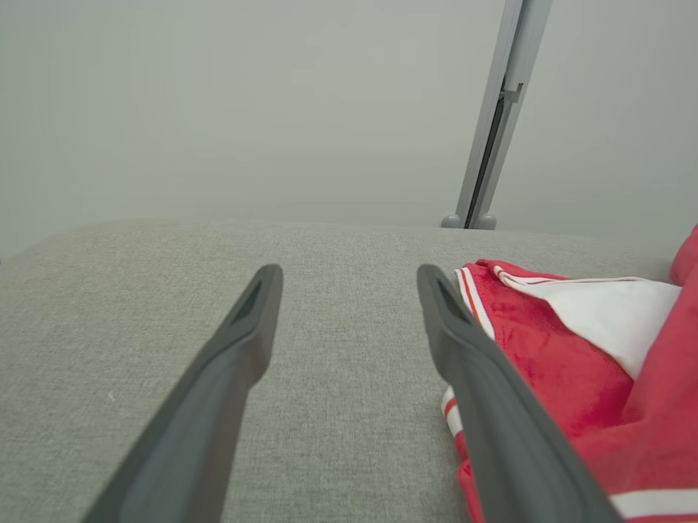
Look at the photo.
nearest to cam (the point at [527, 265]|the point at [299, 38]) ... The point at [527, 265].
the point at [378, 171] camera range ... 27.0 inches.
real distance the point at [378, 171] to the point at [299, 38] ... 10.3 inches.
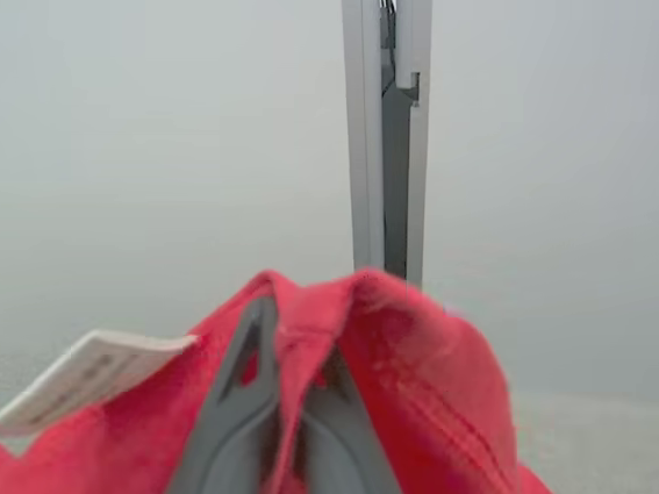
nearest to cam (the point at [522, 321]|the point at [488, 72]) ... The point at [488, 72].
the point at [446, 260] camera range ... 25.6 inches.
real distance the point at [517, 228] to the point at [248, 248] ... 11.9 inches.
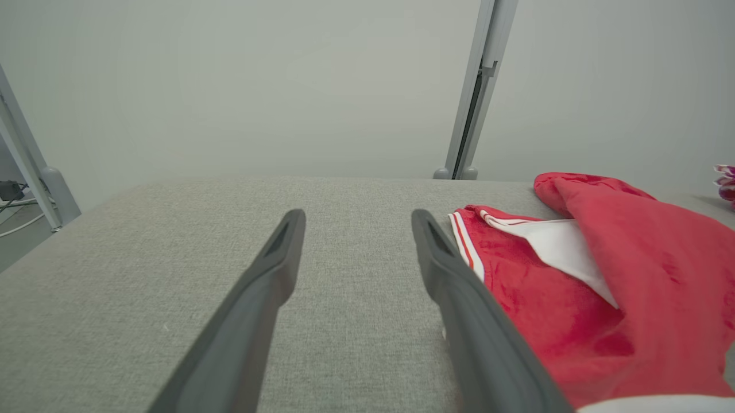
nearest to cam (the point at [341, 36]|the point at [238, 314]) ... The point at [238, 314].
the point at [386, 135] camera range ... 26.9 inches.
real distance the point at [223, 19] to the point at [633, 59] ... 36.0 inches.
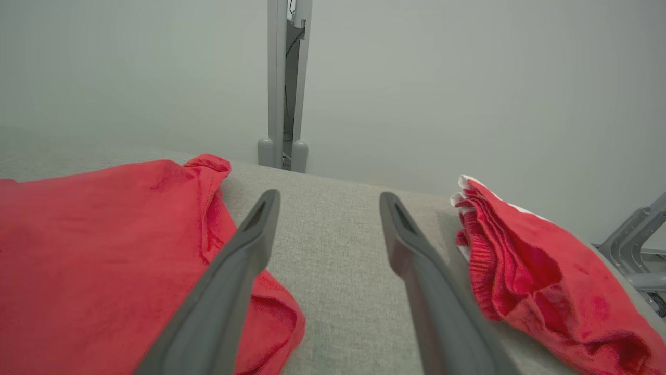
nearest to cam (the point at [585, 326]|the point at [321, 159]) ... The point at [585, 326].
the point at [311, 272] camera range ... 7.7 inches.
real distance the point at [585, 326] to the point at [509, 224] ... 2.9 inches.
